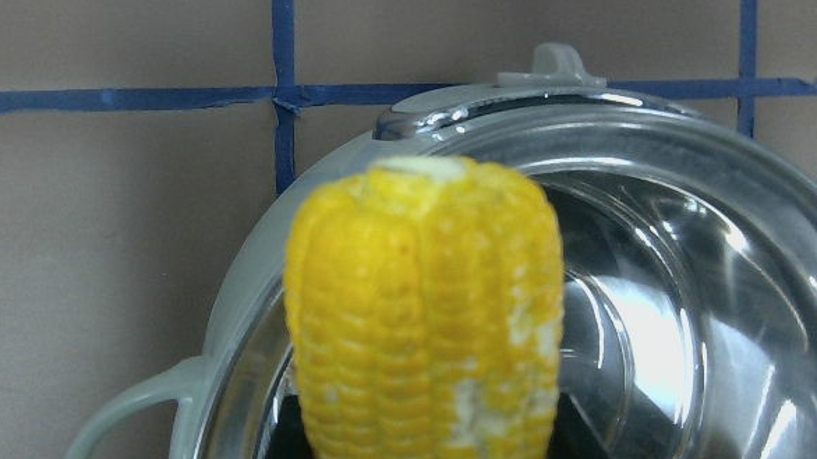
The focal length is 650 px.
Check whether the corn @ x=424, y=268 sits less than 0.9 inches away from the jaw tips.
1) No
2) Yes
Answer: 1
